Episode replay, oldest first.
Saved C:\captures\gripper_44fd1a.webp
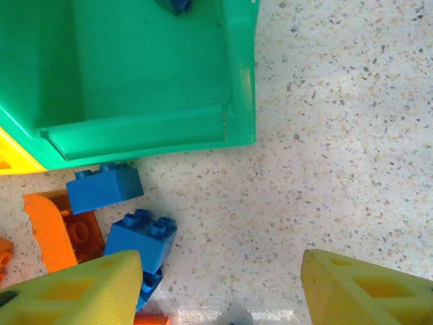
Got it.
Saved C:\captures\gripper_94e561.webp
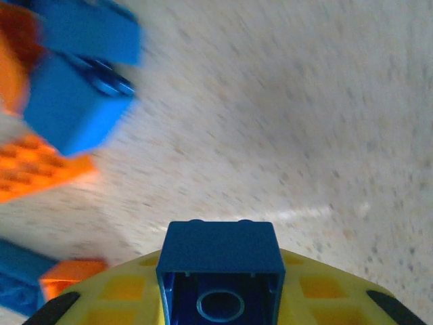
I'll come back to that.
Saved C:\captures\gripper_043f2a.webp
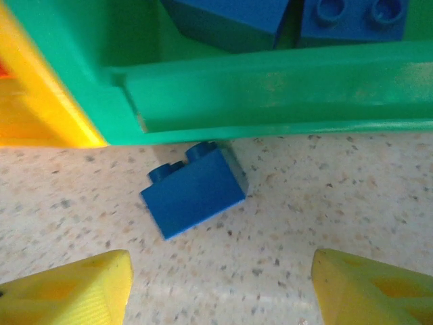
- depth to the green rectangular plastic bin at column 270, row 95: 0.07 meters.
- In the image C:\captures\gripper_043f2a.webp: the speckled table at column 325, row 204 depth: 0.11 meters.
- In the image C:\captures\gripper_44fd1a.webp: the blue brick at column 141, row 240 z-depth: 0.15 meters.
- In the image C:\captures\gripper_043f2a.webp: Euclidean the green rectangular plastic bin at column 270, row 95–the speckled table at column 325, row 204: 0.06 meters.
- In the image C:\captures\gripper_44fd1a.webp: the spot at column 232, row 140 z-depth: 0.14 meters.
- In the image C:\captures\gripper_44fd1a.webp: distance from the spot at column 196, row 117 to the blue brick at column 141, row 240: 0.07 meters.
